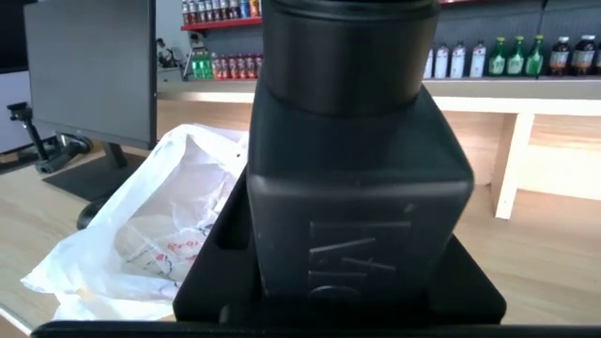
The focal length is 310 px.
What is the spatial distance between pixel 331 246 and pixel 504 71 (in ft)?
6.382

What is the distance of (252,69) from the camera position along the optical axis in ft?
7.242

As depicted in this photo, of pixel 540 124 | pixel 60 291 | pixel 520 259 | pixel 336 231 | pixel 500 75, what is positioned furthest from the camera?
pixel 500 75

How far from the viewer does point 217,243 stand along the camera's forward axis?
7.7 cm

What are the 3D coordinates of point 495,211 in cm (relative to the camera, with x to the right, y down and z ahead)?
(28.3, 6.3, 44.1)

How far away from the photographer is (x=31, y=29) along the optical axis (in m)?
0.693

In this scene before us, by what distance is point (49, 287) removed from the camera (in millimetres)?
299

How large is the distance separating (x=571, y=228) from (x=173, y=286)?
0.510 metres

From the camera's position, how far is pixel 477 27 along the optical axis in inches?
69.26

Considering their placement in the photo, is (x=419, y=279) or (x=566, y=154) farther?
(x=566, y=154)

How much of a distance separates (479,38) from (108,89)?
195.6cm

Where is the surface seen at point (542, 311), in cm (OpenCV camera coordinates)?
(23.7, 14.0, 29.8)

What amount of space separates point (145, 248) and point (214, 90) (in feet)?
1.149

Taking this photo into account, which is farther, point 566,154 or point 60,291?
point 566,154

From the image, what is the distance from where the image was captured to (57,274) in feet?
1.024

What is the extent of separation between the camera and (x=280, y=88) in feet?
0.199

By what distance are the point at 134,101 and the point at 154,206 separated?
181mm

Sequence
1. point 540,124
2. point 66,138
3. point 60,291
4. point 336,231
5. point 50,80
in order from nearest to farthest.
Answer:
point 336,231 → point 60,291 → point 540,124 → point 50,80 → point 66,138

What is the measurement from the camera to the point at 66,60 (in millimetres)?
626

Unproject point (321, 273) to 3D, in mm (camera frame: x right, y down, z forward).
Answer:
(4, 22, 63)

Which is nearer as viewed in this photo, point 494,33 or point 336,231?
point 336,231

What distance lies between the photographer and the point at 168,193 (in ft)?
1.661
